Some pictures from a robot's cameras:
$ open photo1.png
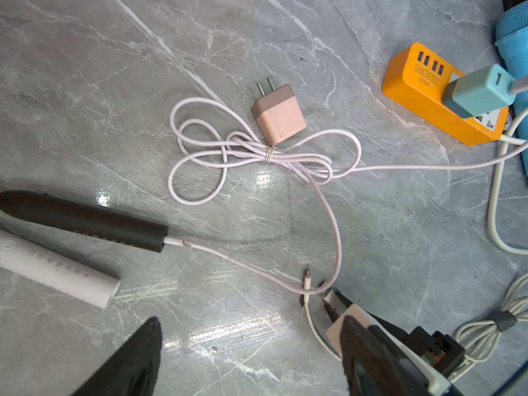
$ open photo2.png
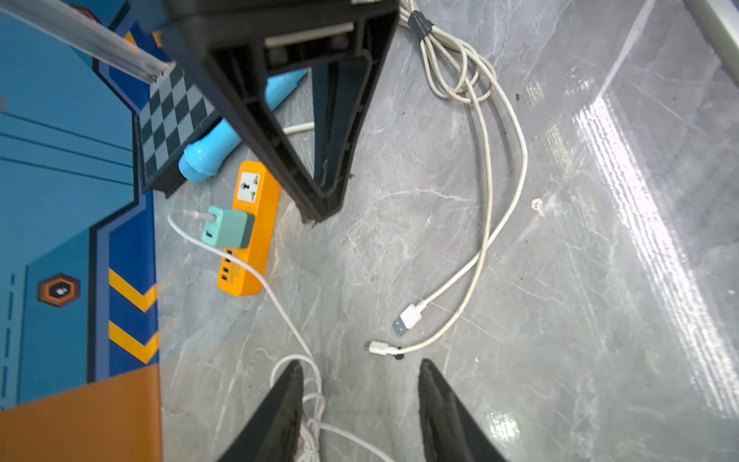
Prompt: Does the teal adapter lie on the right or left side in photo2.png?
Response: left

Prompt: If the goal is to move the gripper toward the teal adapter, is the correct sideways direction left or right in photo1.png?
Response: right

